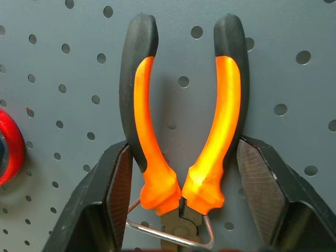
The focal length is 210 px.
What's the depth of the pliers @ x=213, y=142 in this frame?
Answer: 0.094 m.
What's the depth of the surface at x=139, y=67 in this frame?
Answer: 0.084 m.
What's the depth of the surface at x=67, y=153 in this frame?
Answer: 0.138 m.
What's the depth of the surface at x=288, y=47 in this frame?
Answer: 0.092 m.
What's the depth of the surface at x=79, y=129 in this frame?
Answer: 0.130 m.
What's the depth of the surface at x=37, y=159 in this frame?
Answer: 0.146 m.
